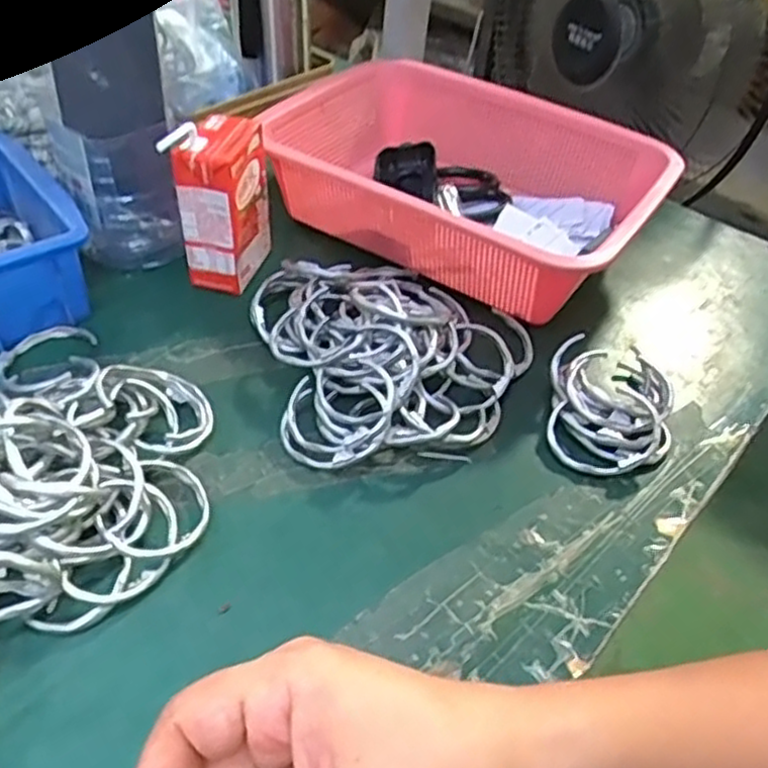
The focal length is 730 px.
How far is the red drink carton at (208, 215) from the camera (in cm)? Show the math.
Endpoints: (191, 122), (235, 295)
Actual size ≈ 13.0 cm
Size in pixels = √((235 - 191)² + (295 - 122)²) = 179 px
Depth = focal length × actual size / size in pixels = 730 × 13.0 / 179 = 53.0 cm
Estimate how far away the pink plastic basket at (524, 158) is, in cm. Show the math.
Endpoints: (276, 103), (618, 254)
Actual size ≈ 30.9 cm
Size in pixels = √((618 - 276)² + (254 - 103)²) = 374 px
Depth = focal length × actual size / size in pixels = 730 × 30.9 / 374 = 60.3 cm
